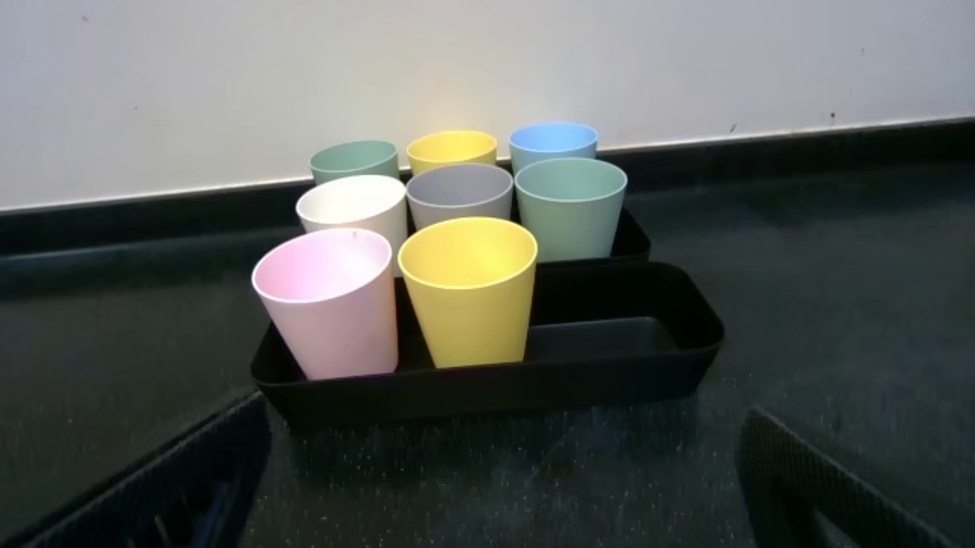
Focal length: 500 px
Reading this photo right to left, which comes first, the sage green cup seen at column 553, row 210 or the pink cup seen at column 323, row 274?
the sage green cup
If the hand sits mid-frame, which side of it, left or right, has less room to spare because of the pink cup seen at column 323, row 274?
left
